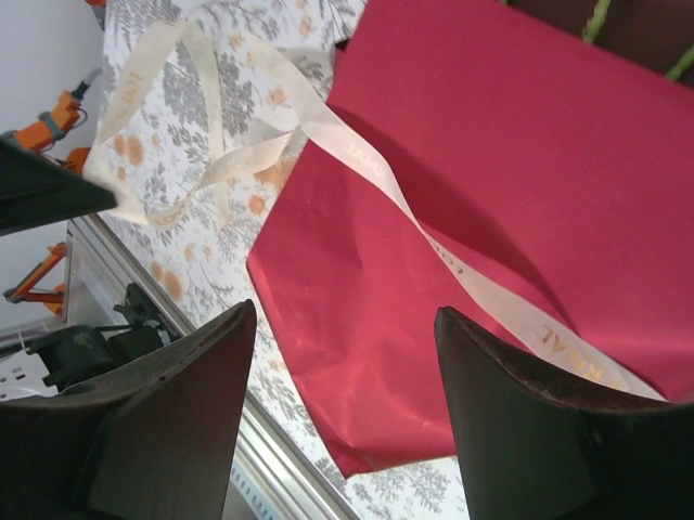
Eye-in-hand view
> depth of the ribbon at (369, 163)
277 mm.
> I'm trying to tell which is farther from the camera, point (24, 93) or the paper at (488, 142).
Point (24, 93).
> I'd like the distance from the camera to point (455, 484).
349 mm.
> For this image, determine the depth of point (489, 284).
247 mm.
> Which is the closer of the two, point (52, 281) or point (156, 138)?
Point (156, 138).
> Find the real distance, not the image one, between the ribbon at (369, 163) and the paper at (488, 142).
77 mm.
> which is nearer, point (189, 275) or point (428, 83)
Point (428, 83).
> What is the true 3D distance from point (52, 281) to point (455, 484)?
785 mm.
